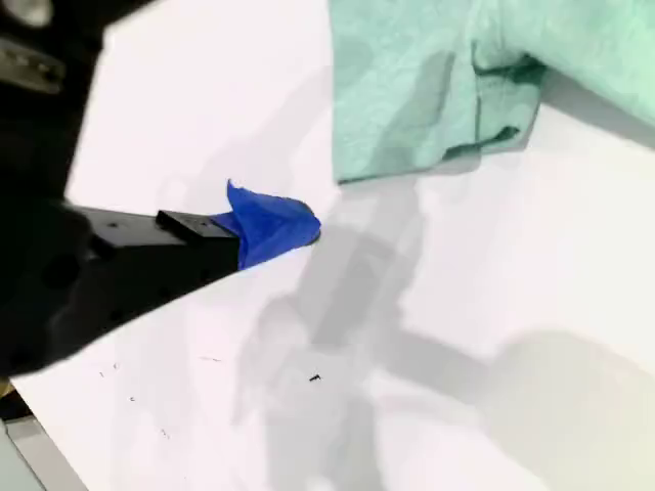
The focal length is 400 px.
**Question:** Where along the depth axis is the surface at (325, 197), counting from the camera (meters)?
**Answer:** 0.143

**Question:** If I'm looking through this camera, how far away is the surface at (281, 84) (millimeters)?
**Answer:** 149

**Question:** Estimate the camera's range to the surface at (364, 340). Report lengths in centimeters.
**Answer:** 13.8

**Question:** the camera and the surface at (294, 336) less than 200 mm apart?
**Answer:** Yes

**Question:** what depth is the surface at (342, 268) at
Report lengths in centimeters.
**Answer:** 14.1

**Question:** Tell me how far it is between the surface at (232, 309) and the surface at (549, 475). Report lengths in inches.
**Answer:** 4.8

